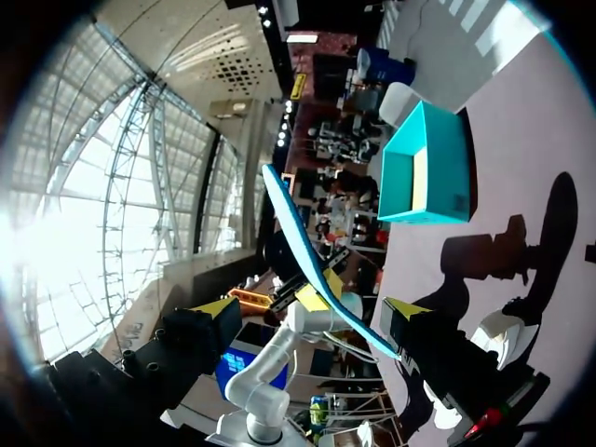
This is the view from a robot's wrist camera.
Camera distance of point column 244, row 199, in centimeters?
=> 661.5 cm or so.
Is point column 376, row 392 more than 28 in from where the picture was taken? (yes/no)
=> Yes.
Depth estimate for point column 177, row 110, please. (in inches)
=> Its depth is about 146.2 in.
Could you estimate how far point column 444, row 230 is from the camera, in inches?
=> It's 18.4 in away.
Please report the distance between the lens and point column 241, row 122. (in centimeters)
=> That's 547.3 cm.
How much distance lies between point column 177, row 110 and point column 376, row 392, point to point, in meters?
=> About 7.183 m, straight-line.
